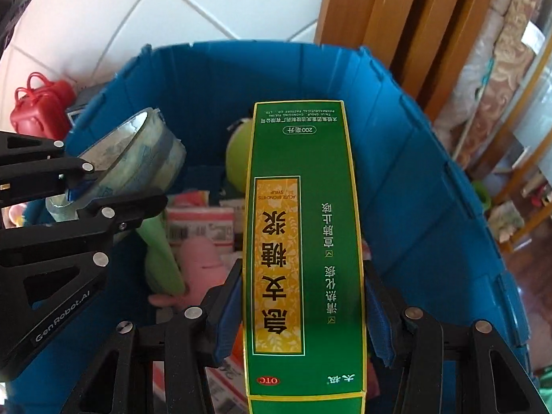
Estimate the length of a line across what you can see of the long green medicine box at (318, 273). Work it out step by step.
True size ≈ 5.2 cm
Endpoints: (245, 275), (363, 272)
Size in pixels = √((363 - 245)² + (275 - 272)²) = 118 px
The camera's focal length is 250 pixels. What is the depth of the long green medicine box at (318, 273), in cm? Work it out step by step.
Depth = focal length · true size / size in pixels = 250 · 5.2 / 118 = 11.0 cm
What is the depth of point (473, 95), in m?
0.629
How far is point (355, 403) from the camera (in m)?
0.080
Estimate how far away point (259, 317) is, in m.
0.095
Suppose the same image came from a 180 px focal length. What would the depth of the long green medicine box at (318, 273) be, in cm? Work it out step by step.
Depth = focal length · true size / size in pixels = 180 · 5.2 / 118 = 7.9 cm
